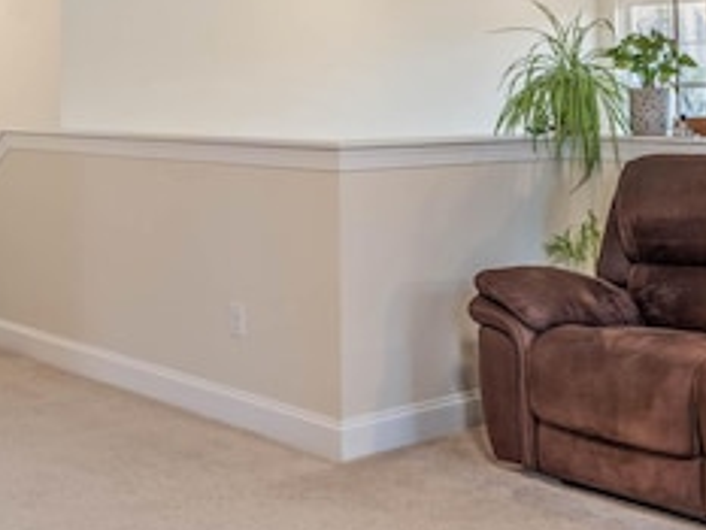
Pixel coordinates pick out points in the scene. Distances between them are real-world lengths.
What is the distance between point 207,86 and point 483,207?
278 centimetres

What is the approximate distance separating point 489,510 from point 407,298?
93cm

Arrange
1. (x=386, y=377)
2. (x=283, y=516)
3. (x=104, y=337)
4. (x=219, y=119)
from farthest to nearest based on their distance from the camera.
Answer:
1. (x=219, y=119)
2. (x=104, y=337)
3. (x=386, y=377)
4. (x=283, y=516)

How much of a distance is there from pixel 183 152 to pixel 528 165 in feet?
4.51

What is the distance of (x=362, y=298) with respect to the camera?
4228 mm

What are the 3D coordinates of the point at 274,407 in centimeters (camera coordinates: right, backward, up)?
(-30, -442, -52)

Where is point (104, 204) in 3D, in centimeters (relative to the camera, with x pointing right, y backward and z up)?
(-111, -521, 27)

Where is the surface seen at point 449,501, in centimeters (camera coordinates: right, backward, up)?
(28, -381, -72)

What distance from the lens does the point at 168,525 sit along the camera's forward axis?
137 inches

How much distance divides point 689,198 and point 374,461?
1386 millimetres

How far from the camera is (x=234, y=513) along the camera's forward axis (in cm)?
361

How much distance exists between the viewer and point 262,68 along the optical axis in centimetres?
726

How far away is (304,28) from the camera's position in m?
7.50

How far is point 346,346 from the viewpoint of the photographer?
419 cm

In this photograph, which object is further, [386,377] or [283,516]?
[386,377]

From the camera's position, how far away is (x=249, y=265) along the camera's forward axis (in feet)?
14.8

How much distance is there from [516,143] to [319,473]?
1.57 meters

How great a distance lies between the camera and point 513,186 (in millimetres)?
4781

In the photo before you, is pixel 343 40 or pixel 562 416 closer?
pixel 562 416

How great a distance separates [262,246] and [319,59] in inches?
135

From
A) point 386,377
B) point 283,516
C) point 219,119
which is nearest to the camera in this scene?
point 283,516

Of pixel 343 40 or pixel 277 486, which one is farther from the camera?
pixel 343 40

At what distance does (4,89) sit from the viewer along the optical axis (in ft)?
21.8
